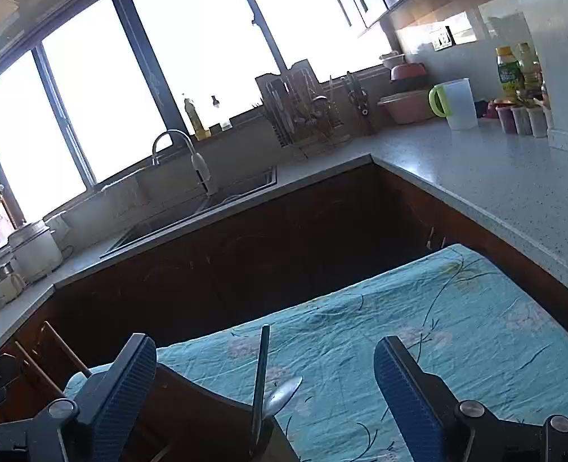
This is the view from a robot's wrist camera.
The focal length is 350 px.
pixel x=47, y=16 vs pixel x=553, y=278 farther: pixel x=47, y=16
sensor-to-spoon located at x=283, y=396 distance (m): 0.18
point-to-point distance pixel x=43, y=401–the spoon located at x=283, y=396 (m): 1.31
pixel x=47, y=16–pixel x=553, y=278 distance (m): 2.54
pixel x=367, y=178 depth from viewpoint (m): 1.17
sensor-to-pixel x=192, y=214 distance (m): 1.36
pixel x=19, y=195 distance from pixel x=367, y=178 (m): 2.20
